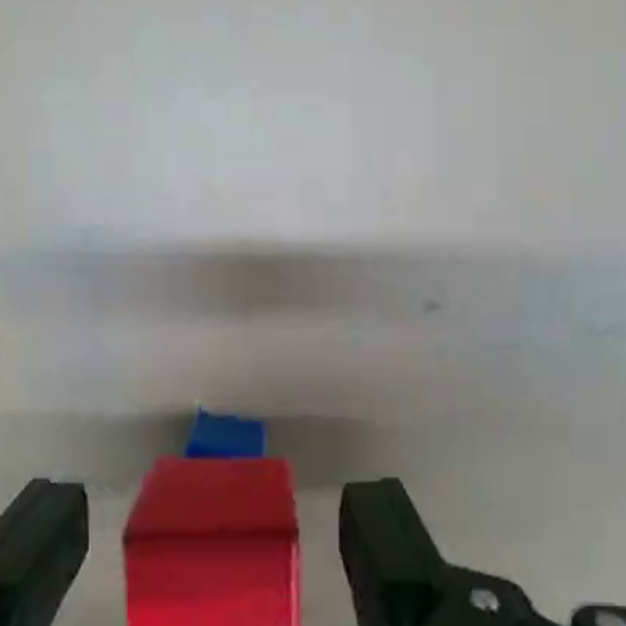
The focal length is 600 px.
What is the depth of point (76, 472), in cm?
27.1
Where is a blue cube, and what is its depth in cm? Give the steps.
Pixel: (223, 434)
Opposite edges: (189, 432), (266, 432)
Size in pixels = 266 - 189 = 77 px
Actual size: about 3.3 cm
Depth = focal length * actual size / size in pixels = 600 * 3.3 / 77 = 25.7 cm
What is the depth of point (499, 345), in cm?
26.1
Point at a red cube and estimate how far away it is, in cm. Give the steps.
Pixel: (213, 560)
Opposite edges: (123, 561), (299, 561)
Size in pixels = 299 - 123 = 176 px
Actual size: about 4.7 cm
Depth = focal length * actual size / size in pixels = 600 * 4.7 / 176 = 16.0 cm
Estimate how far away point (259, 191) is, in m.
0.25
